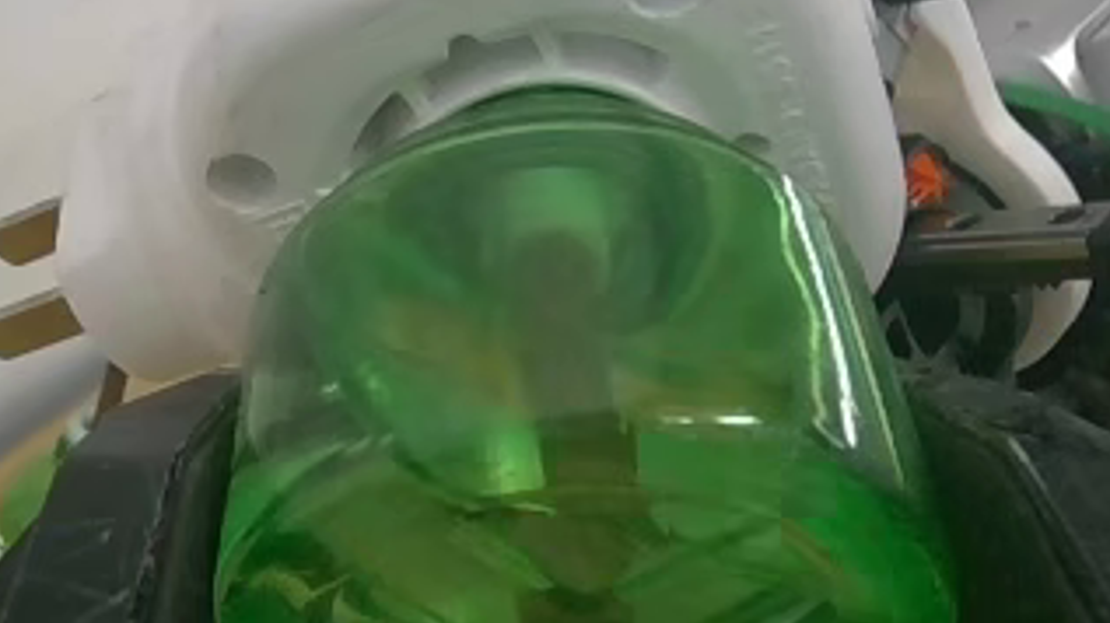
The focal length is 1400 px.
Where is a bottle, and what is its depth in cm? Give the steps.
Pixel: (565, 509)
Endpoints: (236, 462), (922, 462)
Size in pixels = 922 − 236 = 686 px
True size ≈ 3.9 cm
Depth = focal length × true size ÷ size in pixels = 1400 × 3.9 ÷ 686 = 8.0 cm
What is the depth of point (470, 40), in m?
0.097
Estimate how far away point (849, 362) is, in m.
0.081
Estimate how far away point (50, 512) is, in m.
0.075
